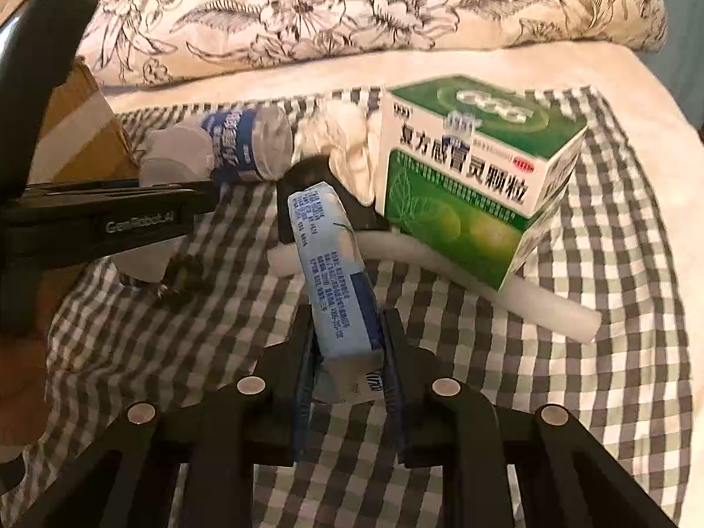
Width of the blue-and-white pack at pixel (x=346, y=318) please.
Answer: 1.9 centimeters
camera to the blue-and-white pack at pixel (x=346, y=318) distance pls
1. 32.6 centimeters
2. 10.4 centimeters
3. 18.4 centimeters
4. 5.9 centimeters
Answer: 2
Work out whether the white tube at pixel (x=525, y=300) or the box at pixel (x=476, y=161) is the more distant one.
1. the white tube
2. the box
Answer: 1
